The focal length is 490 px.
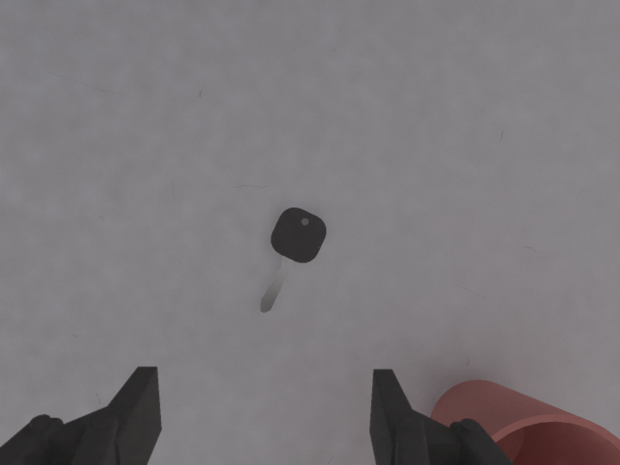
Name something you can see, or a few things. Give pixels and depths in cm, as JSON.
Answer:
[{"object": "key", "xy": [293, 246], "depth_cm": 27.1}, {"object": "cup", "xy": [532, 439], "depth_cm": 26.7}]

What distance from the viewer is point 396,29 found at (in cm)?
27.5

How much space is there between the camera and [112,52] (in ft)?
0.890

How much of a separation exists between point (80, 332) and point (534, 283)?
0.254 metres

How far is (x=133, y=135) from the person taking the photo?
0.272 metres

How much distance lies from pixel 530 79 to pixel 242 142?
16.4cm

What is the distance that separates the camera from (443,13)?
27.5 centimetres

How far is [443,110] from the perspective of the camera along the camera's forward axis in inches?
10.86

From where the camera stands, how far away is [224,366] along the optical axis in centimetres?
27.5

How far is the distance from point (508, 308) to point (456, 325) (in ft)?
0.100

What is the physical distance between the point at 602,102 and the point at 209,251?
23.5cm

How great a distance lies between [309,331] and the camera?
10.85 inches

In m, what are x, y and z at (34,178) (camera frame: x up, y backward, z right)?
(0.029, -0.271, -0.151)

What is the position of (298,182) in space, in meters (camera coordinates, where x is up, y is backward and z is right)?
(0.028, -0.274, -0.006)

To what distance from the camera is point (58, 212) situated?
27.1cm
